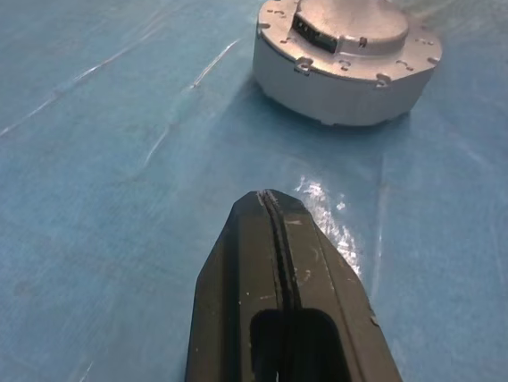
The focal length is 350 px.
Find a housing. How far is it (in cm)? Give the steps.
Pixel: (329, 87)
Edges: (254, 51), (436, 65)
Size in the image = sqrt((436 - 254)**2 + (65 - 51)**2) = 183 px
True size ~ 8.9 cm
Distance = focal length * true size / size in the image = 350 * 8.9 / 183 = 17.0 cm
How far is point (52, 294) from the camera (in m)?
0.125
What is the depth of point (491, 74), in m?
0.236
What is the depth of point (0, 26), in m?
0.255
